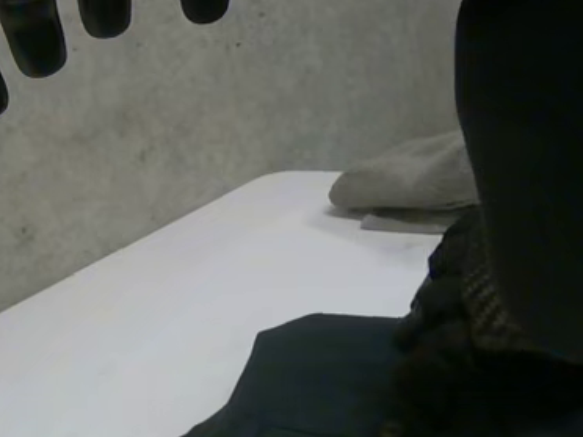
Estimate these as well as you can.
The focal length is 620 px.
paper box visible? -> no
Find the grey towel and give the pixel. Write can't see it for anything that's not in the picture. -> x=411, y=179
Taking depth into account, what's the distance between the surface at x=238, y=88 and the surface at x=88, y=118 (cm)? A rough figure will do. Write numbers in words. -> twenty-eight centimetres
